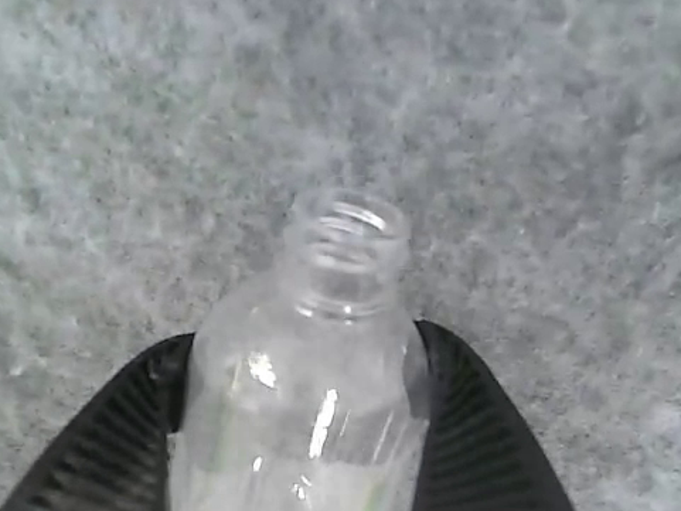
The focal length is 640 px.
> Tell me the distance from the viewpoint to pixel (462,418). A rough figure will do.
Maybe 11 centimetres.
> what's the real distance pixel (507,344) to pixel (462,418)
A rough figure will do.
approx 5 centimetres
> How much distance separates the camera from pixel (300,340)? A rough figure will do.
Maybe 13 centimetres.
